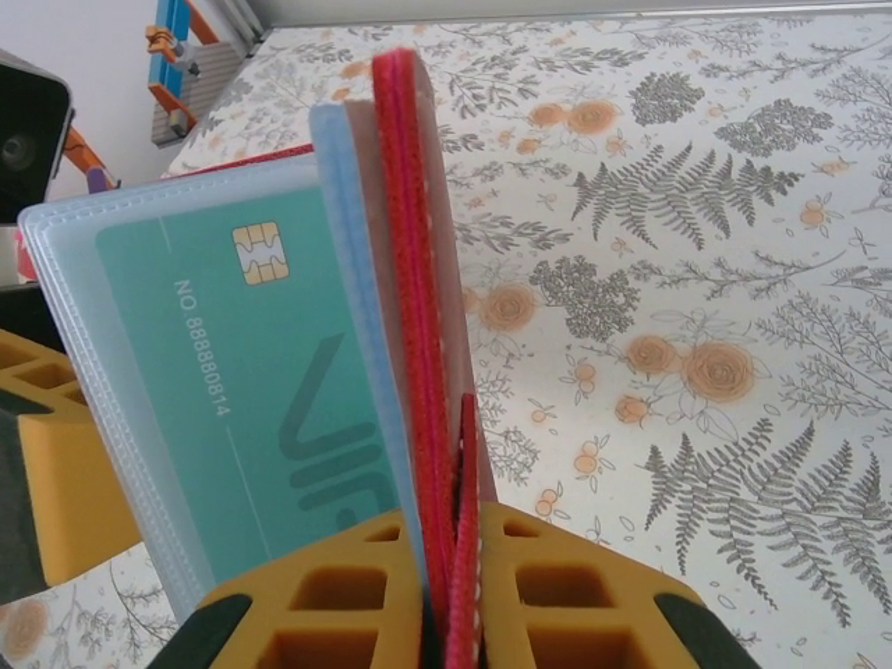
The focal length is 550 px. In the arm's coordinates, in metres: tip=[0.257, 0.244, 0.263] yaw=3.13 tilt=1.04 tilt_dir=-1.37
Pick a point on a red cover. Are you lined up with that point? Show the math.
Red cover: at (418, 237)
Going straight down, the gripper lands at: (605, 622)
Gap right in the picture ≈ 0.014 m (measured parallel to the ground, though from here the point appears left of the landing spot)
Gap up in the picture ≈ 0.021 m
Picture right, in the arm's axes = (cos(yaw), sin(yaw)) = (cos(3.13), sin(3.13)) = (-1.000, 0.012)
Picture up, in the arm's axes = (-sin(yaw), cos(yaw)) = (-0.012, -1.000)
Move = gap right × picture right + gap up × picture up = 0.014 × (-1.000, 0.012) + 0.021 × (-0.012, -1.000) = (-0.014, -0.021) m
Target = tip + move = (0.257, 0.244) + (-0.014, -0.021) = (0.243, 0.223) m
Length of the move = √((-0.014)² + (-0.021)²) = 0.025 m
Lined up (within 0.02 m)? 0.025 ≥ 0.02, so no
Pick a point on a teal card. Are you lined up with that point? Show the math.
Teal card: at (251, 404)
Going straight down, the gripper lands at: (605, 622)
Gap right in the picture ≈ -0.039 m
Gap up in the picture ≈ 0.026 m
Picture right, in the arm's axes = (cos(yaw), sin(yaw)) = (cos(3.13), sin(3.13)) = (-1.000, 0.012)
Picture up, in the arm's axes = (-sin(yaw), cos(yaw)) = (-0.012, -1.000)
Move = gap right × picture right + gap up × picture up = -0.039 × (-1.000, 0.012) + 0.026 × (-0.012, -1.000) = (0.039, -0.026) m
Target = tip + move = (0.257, 0.244) + (0.039, -0.026) = (0.296, 0.218) m
Length of the move = √(0.039² + (-0.026)²) = 0.047 m
Lined up (within 0.02 m)? 0.047 ≥ 0.02, so no
